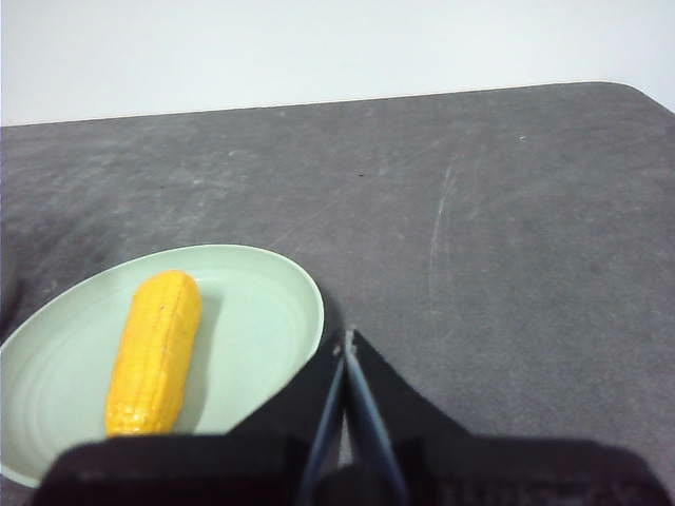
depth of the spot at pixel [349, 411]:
0.115 meters
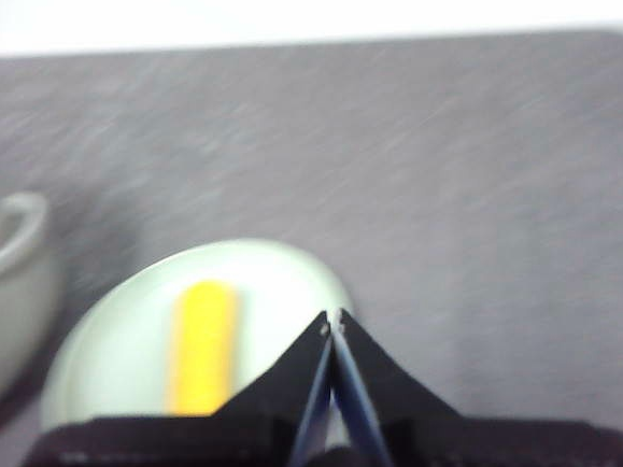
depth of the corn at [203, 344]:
0.327 meters
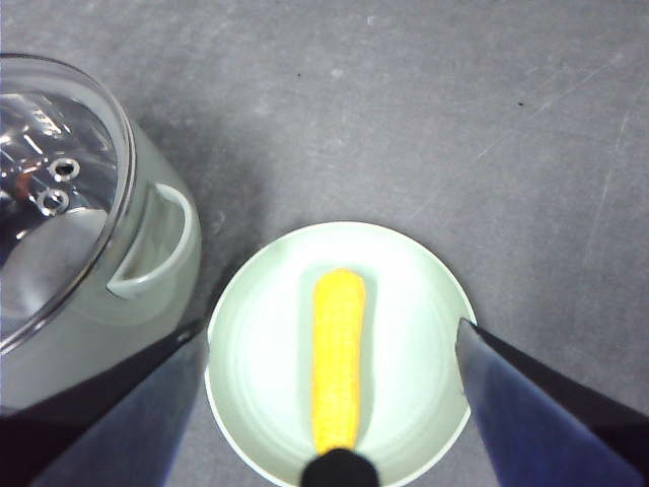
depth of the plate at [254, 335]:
0.362 meters
